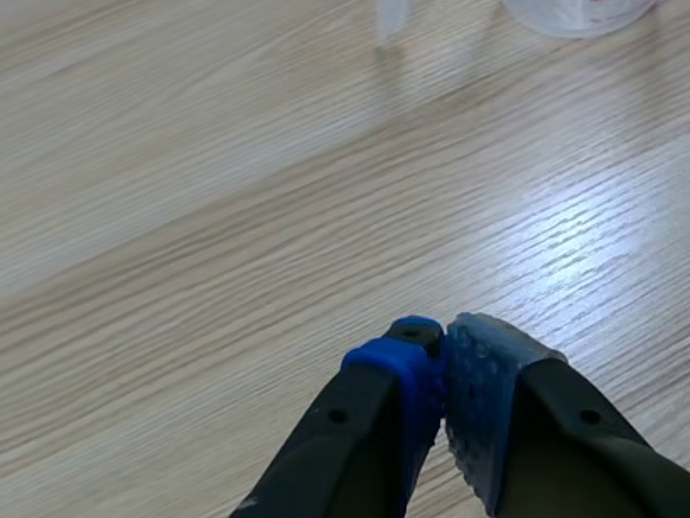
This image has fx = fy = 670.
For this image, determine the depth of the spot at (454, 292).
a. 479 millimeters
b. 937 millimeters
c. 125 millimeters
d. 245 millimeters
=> d
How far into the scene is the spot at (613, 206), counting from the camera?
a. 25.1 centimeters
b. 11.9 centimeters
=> a
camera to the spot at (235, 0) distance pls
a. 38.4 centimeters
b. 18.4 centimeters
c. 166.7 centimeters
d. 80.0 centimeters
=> a
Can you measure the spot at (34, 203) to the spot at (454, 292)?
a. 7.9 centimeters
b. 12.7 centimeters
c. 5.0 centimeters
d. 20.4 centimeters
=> d
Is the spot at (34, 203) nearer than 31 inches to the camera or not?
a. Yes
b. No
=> a
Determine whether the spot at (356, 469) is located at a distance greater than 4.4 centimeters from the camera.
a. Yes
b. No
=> a
